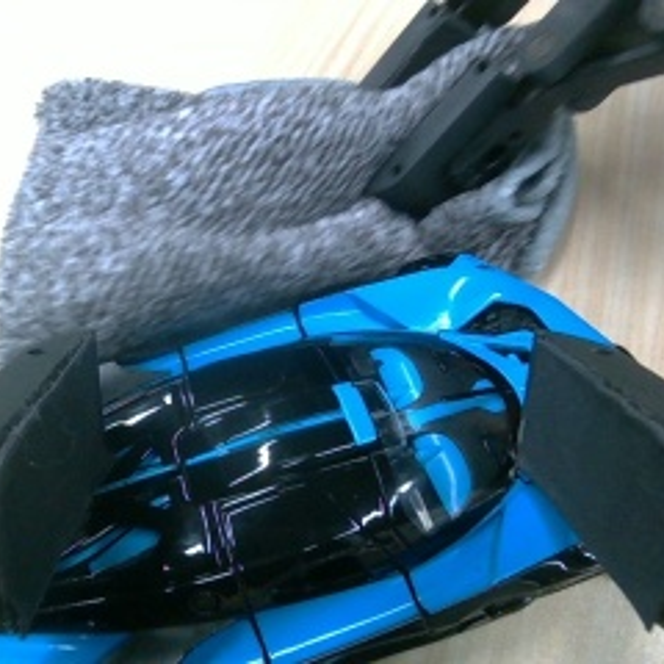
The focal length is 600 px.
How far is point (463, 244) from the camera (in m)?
0.143
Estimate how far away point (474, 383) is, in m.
0.112
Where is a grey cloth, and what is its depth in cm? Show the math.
Pixel: (195, 214)
Opposite edges: (264, 83), (291, 303)
Size in pixels = √((291 − 264)² + (303 − 83)²) = 222 px
Real size ≈ 5.2 cm
Distance from the camera = focal length × real size ÷ size in pixels = 600 × 5.2 ÷ 222 = 14.1 cm
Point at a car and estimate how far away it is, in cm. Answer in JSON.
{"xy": [322, 524], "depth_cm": 9.2}
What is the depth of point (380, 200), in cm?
14.0
